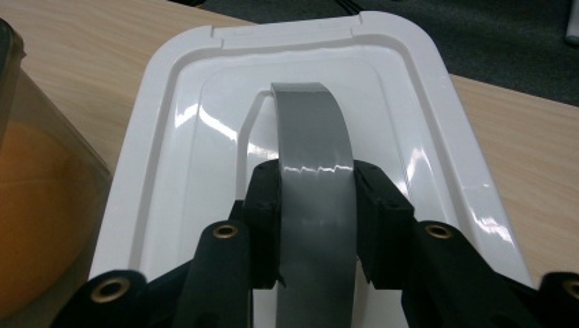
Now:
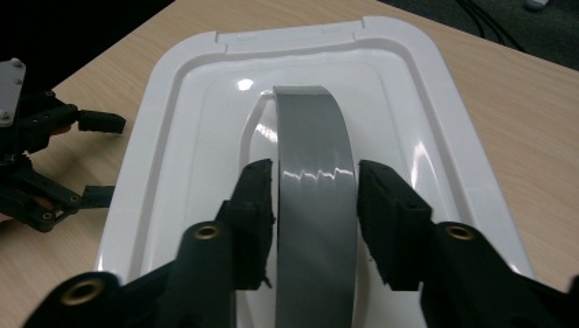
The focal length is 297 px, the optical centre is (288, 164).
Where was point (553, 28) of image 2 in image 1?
[413, 12]
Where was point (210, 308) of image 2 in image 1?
on the gripper
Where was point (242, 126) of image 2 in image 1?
moved
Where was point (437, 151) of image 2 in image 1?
moved
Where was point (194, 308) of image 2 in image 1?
on the gripper
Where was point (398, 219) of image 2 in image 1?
on the gripper
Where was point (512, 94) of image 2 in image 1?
hidden
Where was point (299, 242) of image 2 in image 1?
moved
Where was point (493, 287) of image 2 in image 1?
on the gripper
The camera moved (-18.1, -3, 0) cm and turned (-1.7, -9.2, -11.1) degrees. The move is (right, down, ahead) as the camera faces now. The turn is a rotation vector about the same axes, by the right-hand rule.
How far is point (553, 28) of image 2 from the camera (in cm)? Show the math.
Same point in image 1: (413, 12)
Lens distortion: small
With the camera's turn undone = (413, 12) rotated by (1.7, 9.2, 11.1) degrees = (508, 20)
Shift in x = 508 - 553 = -45 px
Pixels from centre = 508 - 288 = 220 px
Depth = (focal length * move right - pixels from centre * move ahead) / shift = (297 * (-18.1) - 220 * 0) / (-45) = (-5375.7 - 0) / (-45) = -5375.7 / (-45) = 119.5 cm
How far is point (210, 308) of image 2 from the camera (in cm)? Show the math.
Same point in image 1: it moves with the camera, so can't triangulate
Depth ~ 4.7 cm
